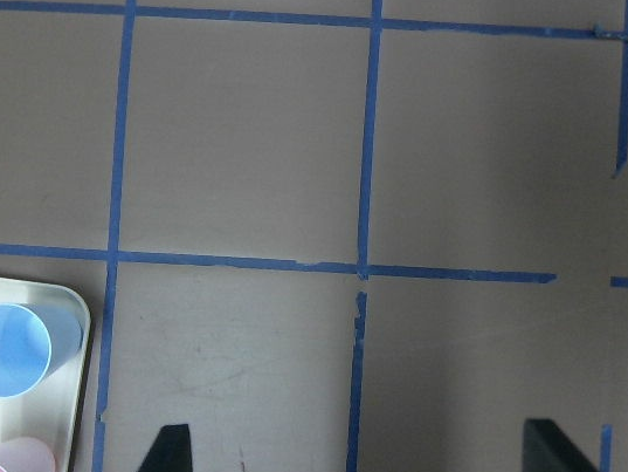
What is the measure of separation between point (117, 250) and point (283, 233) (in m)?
0.160

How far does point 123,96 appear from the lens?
0.522 m

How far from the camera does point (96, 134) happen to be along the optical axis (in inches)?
20.52

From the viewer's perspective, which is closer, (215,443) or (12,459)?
(12,459)

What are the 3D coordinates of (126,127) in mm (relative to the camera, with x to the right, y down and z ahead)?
(-180, -105, 521)

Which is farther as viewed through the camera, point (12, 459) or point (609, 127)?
point (609, 127)

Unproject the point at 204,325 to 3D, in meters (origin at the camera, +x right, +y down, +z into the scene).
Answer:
(-0.105, 0.085, 0.517)

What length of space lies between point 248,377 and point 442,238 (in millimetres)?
228

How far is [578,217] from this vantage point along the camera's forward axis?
0.517 metres

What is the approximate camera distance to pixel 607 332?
51.5cm

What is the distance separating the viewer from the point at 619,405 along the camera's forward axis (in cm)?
51.4

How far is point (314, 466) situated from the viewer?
0.514 meters

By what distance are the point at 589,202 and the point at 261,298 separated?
32.8cm

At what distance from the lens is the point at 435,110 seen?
0.520 metres

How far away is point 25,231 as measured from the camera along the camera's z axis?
0.519 metres

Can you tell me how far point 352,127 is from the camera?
52.0 centimetres

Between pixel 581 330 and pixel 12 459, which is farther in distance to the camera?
pixel 581 330

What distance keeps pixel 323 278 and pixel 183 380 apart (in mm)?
165

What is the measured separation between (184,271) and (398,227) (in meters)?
0.209

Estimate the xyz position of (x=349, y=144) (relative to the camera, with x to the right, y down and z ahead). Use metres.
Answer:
(0.034, -0.088, 0.520)

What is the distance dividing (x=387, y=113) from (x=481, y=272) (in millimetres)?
177
